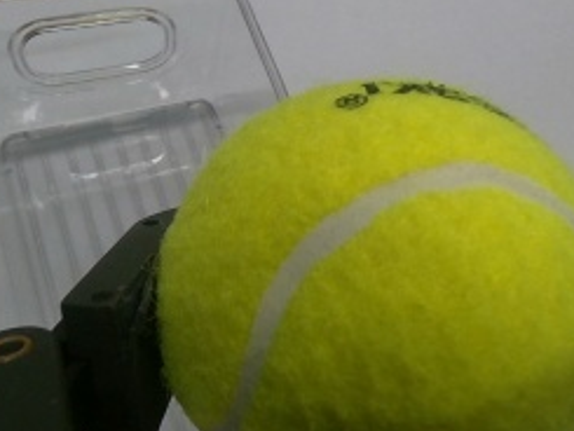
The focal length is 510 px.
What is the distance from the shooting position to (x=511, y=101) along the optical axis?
0.953ft

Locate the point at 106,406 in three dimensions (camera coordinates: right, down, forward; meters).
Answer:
(-0.026, 0.028, 0.074)

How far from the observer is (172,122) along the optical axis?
0.796 ft

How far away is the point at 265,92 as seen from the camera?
260 mm

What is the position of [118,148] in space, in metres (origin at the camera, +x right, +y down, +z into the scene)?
(-0.075, -0.030, 0.233)

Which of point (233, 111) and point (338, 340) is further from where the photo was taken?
point (233, 111)

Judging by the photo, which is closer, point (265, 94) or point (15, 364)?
point (15, 364)

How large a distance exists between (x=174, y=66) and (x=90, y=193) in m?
0.077

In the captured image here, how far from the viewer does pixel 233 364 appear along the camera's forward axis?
0.060m

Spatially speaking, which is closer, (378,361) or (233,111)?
(378,361)

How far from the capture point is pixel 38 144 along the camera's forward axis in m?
0.228

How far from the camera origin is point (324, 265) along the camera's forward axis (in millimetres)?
56

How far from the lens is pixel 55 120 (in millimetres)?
233

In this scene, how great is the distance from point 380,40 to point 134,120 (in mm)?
143

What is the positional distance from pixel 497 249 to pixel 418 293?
0.011 meters

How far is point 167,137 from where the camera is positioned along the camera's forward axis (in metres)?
0.239

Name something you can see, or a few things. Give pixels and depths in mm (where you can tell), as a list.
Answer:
- clear plastic tray (29, 153)
- yellow tennis ball (390, 305): 54 mm

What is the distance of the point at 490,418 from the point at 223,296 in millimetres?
33
